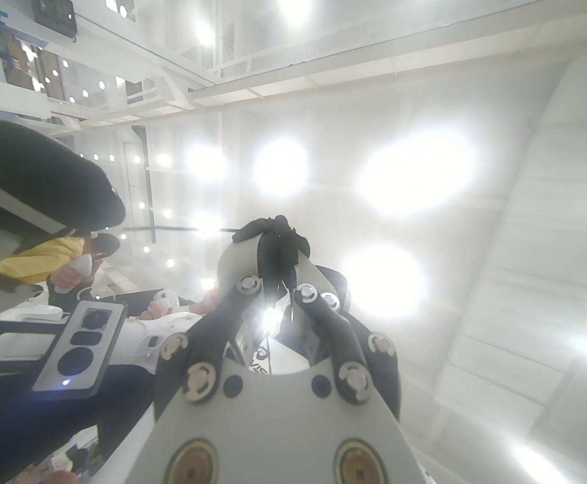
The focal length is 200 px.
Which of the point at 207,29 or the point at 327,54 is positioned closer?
the point at 327,54

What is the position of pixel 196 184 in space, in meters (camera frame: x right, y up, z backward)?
(-3.775, 2.456, -9.018)

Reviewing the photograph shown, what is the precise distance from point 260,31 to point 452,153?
6605 mm

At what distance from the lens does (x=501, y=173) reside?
4.30 m

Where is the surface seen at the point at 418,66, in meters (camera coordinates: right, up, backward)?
(3.095, 3.967, -4.662)

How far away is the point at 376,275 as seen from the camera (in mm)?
5734

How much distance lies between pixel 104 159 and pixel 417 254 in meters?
14.96

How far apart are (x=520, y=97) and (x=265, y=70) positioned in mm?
6340

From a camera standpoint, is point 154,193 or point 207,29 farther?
point 154,193

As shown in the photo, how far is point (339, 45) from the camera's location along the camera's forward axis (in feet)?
17.14

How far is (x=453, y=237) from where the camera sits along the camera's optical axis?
15.770ft

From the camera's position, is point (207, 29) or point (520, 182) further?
point (207, 29)

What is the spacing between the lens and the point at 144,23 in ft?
21.08

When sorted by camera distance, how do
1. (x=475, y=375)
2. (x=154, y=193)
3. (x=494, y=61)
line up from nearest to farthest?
1. (x=494, y=61)
2. (x=475, y=375)
3. (x=154, y=193)

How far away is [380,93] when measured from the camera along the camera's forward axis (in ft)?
16.90

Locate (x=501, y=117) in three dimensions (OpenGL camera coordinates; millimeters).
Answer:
(4496, 2529, -4199)

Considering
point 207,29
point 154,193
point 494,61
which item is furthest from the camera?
point 154,193

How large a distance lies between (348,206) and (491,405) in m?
6.02

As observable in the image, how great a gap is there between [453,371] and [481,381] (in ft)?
1.86

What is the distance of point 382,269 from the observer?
5635mm

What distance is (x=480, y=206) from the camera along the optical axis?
4515 millimetres

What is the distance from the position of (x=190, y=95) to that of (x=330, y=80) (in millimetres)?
4993

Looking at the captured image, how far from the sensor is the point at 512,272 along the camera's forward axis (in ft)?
14.52
